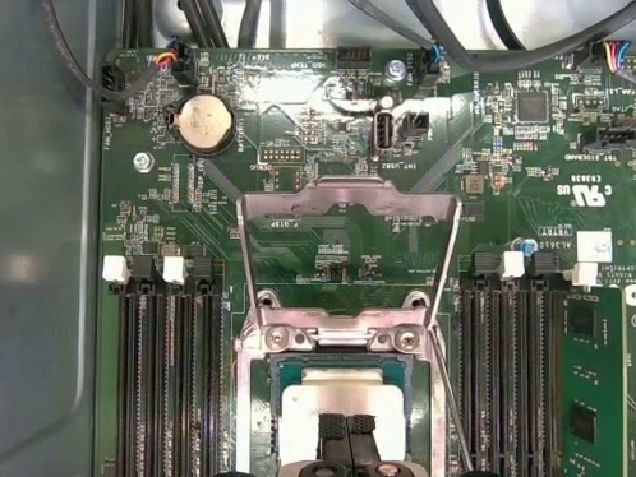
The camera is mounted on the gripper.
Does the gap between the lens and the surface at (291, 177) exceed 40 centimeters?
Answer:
no
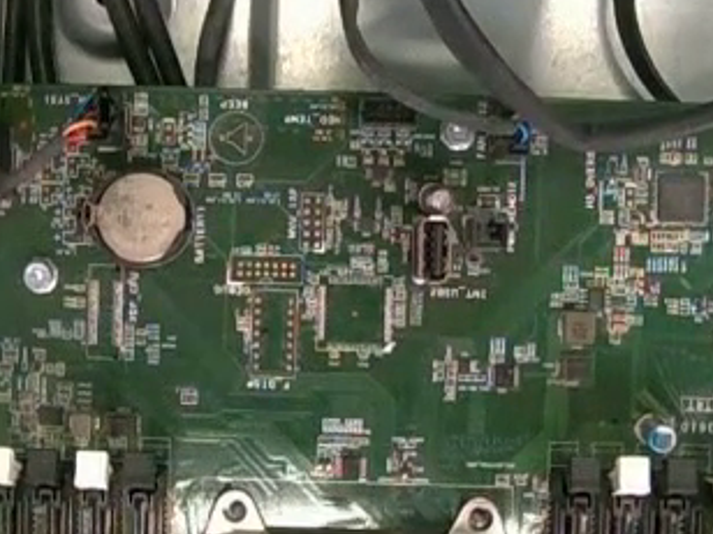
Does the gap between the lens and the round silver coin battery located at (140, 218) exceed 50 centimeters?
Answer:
no
